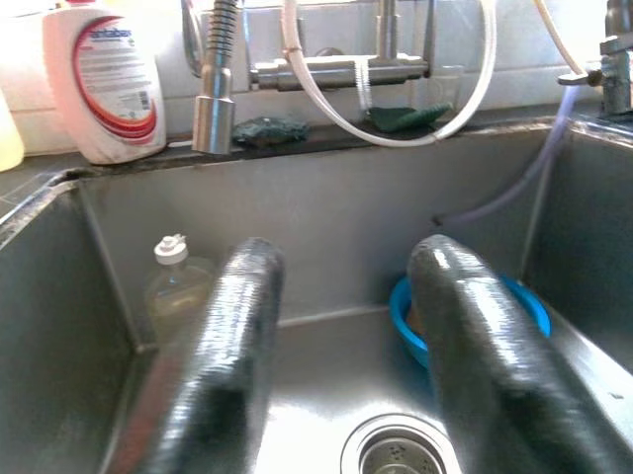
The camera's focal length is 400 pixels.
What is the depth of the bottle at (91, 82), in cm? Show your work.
Real size ≈ 8.9 cm
Endpoints: (54, 92), (155, 65)
Size in pixels = √((155 - 54)² + (92 - 65)²) = 105 px
Distance = focal length · real size / size in pixels = 400 · 8.9 / 105 = 33.9 cm
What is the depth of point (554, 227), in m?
0.461
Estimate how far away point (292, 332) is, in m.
0.483
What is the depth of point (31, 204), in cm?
30.4
